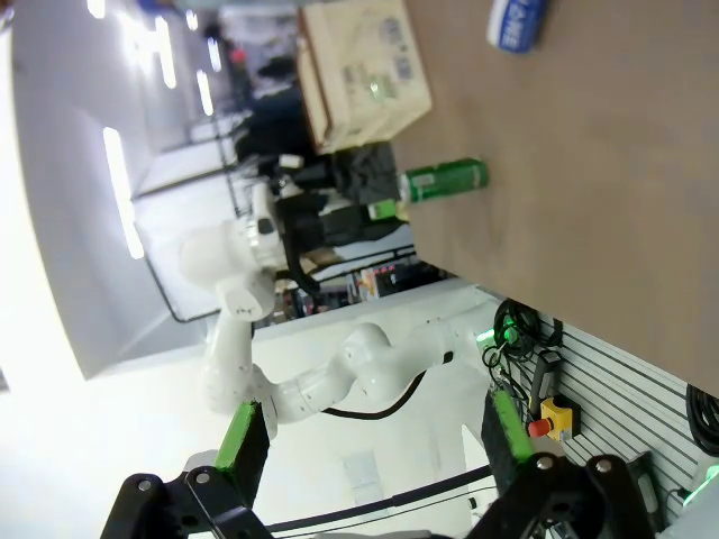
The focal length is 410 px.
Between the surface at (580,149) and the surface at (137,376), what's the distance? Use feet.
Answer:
6.1
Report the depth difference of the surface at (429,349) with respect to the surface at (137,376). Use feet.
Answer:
-2.2
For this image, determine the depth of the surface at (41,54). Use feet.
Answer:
5.7
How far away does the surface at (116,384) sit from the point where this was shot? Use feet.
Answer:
5.3
